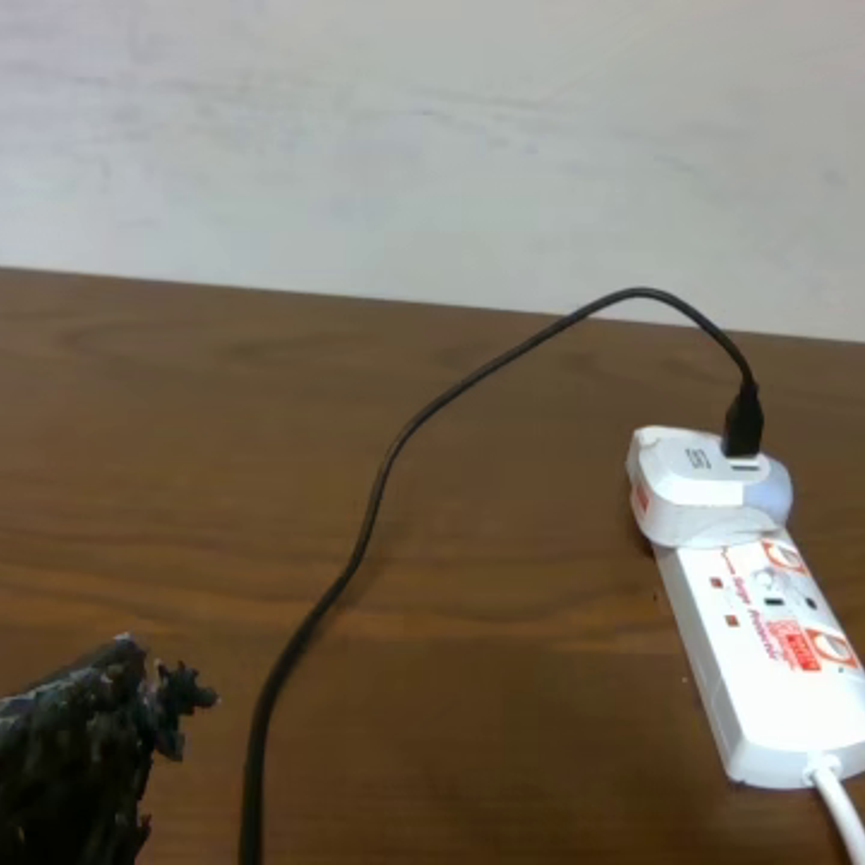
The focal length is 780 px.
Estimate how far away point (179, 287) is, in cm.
59.1
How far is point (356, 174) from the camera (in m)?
0.56
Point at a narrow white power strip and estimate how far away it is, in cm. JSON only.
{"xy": [803, 724], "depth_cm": 27.4}
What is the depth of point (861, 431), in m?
0.51
